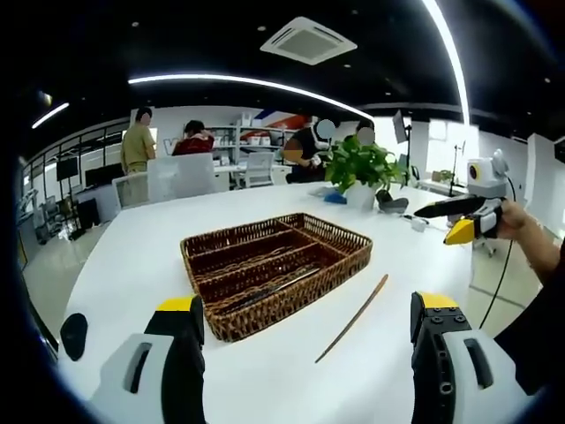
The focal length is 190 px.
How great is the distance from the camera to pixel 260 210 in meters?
0.734

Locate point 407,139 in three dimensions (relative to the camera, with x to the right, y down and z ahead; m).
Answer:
(1.149, -0.824, 1.610)

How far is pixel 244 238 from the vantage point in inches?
17.46

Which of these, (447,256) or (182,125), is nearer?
(447,256)

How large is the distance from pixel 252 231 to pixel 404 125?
6.149 feet

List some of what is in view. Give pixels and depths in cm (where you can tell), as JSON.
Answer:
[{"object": "thin stick", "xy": [353, 319], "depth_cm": 24.0}, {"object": "wicker tray", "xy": [352, 252]}]

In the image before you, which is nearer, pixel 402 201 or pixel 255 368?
pixel 255 368

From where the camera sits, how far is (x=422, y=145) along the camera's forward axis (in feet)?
12.815

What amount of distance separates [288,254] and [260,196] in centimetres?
68.0

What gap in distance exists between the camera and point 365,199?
772mm

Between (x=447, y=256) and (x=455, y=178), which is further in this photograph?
(x=455, y=178)

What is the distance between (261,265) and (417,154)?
5.271 m

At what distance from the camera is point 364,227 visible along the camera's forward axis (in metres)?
0.594

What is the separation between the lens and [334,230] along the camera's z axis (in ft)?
1.528

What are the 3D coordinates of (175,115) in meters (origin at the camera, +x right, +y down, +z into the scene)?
(-2.965, -2.437, 3.244)

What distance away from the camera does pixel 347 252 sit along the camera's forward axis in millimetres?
424

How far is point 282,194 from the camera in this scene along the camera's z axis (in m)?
1.019

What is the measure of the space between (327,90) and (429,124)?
9.350ft
